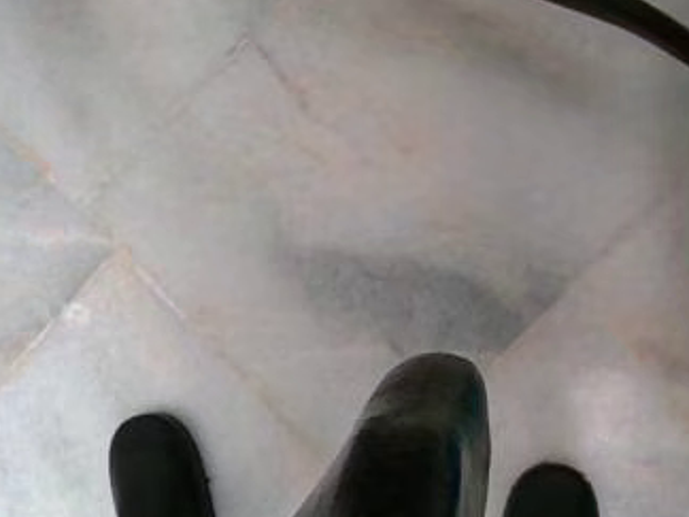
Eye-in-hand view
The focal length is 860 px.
| point [183, 52] range from camera (mm) | 727 |
| point [343, 167] camera range (mm) | 682 |
| point [651, 275] camera range (mm) | 615 |
| point [183, 52] / point [241, 379] distance (mm) | 268 |
